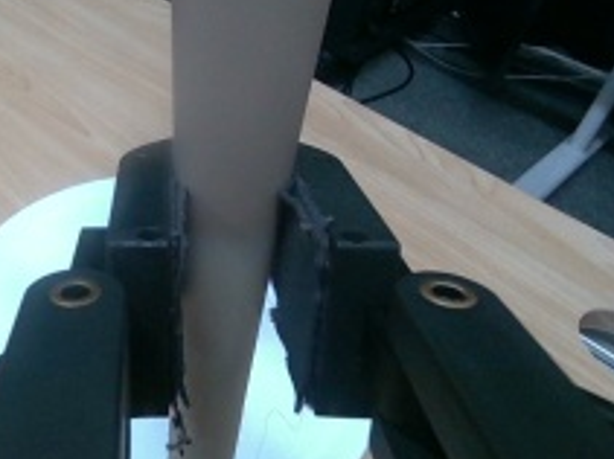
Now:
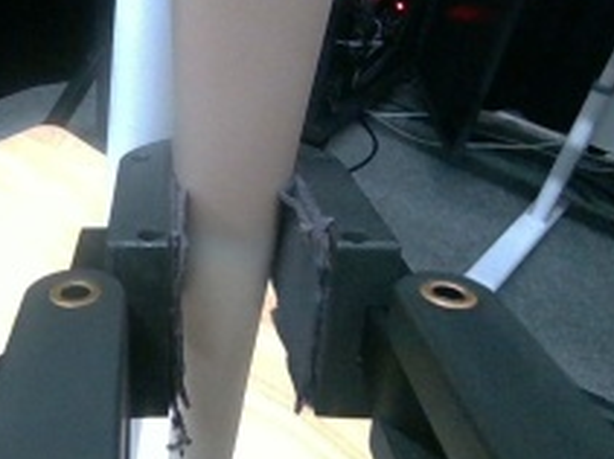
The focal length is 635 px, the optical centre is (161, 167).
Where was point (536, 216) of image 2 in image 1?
[575, 145]
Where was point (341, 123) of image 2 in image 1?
[378, 48]
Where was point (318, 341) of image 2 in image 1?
on the gripper
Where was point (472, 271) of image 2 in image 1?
[505, 195]
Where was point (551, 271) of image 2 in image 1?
[586, 199]
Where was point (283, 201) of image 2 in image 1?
on the gripper
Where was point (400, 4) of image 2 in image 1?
out of view
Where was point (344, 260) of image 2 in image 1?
on the gripper
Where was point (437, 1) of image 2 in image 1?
out of view
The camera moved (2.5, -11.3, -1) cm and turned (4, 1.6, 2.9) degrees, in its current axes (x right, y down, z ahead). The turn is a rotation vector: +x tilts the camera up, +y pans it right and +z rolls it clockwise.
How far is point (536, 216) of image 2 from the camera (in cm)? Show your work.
In image 1: (575, 145)
Lens distortion: small
Without the rotation = (575, 145) rotated by (-4, -1.6, -2.9) degrees = (549, 169)
Disparity in y = 169 - 216 = -47 px
Pixels from centre = 169 - 167 = 2 px
Depth = (focal length · move down - pixels from centre · move ahead) / disparity = (635 · (-11.3) - 2 · (-1)) / (-47) = (-7175.5 - (-2)) / (-47) = -7173.5 / (-47) = 152.6 cm
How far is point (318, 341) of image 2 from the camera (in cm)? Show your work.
In image 1: it moves with the camera, so can't triangulate
Depth by eye ≈ 7.9 cm
